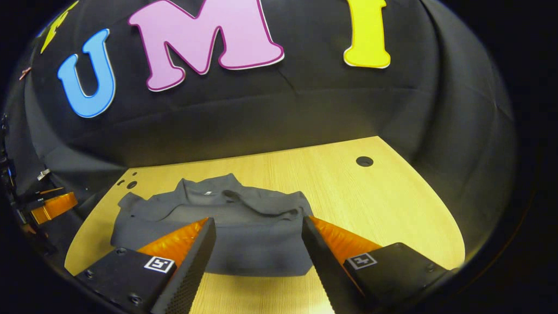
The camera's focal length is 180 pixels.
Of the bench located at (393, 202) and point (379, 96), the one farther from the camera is point (379, 96).
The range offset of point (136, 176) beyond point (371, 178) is five inches.
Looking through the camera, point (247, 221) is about thirteen inches away.
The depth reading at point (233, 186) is seventeen inches.
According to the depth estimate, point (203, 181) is nineteen inches from the camera.
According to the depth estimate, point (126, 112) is fourteen inches from the camera.
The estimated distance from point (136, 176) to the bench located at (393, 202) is thirty-four inches.
